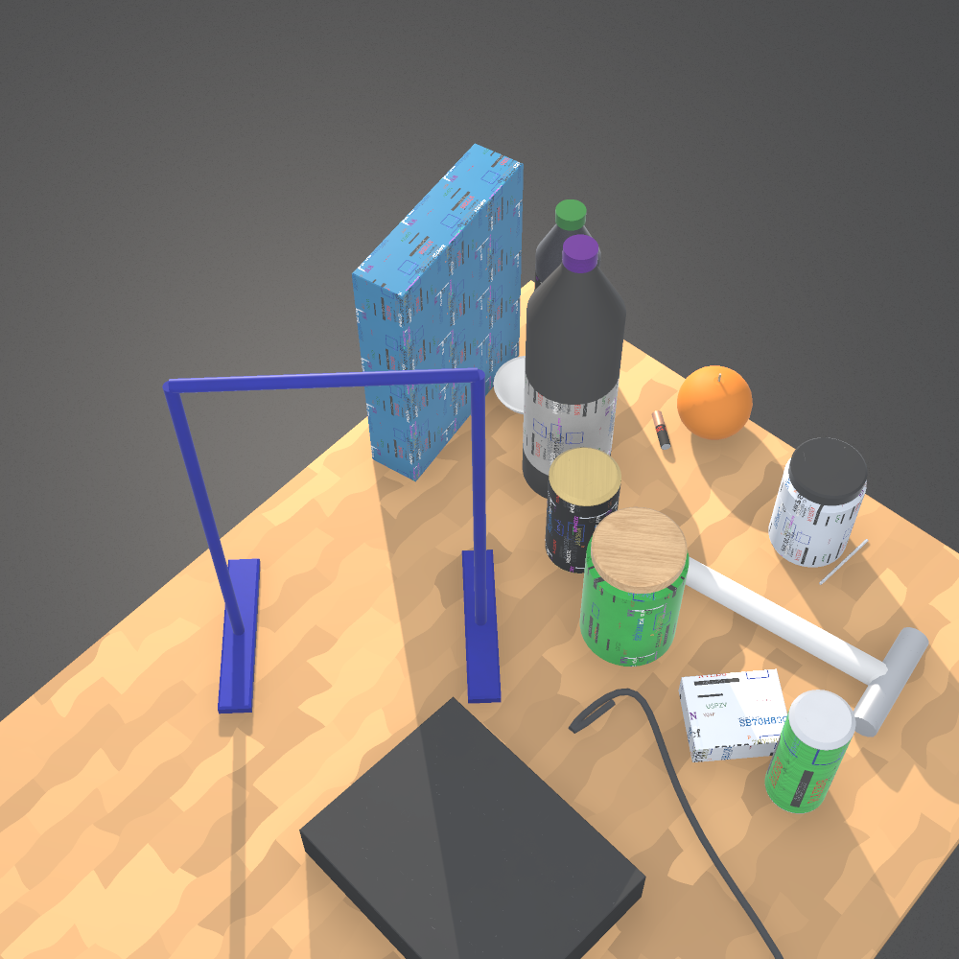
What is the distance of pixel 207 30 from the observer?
3241 mm

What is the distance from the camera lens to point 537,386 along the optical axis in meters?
1.316

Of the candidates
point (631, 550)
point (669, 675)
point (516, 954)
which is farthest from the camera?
point (669, 675)

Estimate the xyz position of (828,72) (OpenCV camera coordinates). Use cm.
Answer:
(75.8, -88.5, 313.9)

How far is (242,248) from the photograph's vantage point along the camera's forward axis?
2.836 metres

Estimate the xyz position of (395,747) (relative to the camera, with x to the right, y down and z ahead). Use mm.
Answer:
(-72, 228, 1231)

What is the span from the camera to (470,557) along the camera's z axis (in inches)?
54.59

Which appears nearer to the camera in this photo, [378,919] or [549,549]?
[378,919]

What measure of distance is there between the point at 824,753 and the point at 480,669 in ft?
1.064

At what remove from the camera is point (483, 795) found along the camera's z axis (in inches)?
47.41

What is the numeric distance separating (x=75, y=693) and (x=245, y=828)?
0.211 m

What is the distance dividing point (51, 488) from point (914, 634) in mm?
1644

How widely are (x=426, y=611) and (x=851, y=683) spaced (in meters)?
0.397

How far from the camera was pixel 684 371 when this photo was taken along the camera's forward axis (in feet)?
8.671

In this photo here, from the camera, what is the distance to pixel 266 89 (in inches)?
122.78

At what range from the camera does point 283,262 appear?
110.78 inches
